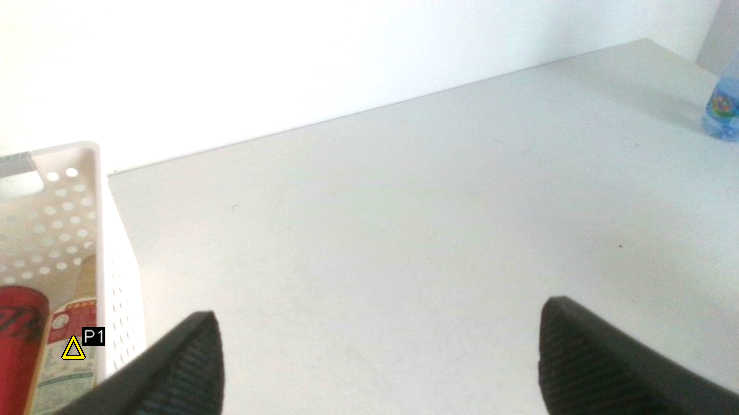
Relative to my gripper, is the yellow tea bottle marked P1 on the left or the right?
Left

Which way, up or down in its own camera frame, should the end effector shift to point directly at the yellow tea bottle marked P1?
Down

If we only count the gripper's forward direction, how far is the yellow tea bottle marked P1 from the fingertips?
20.1 centimetres

